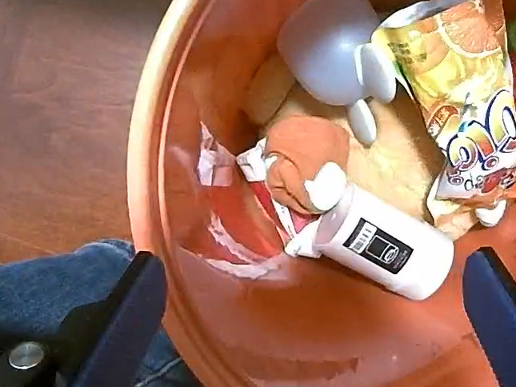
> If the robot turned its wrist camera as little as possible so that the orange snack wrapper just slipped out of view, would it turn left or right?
left
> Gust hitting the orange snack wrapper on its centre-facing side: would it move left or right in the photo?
right
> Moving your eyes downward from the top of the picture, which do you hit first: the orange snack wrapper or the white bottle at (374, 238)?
the orange snack wrapper
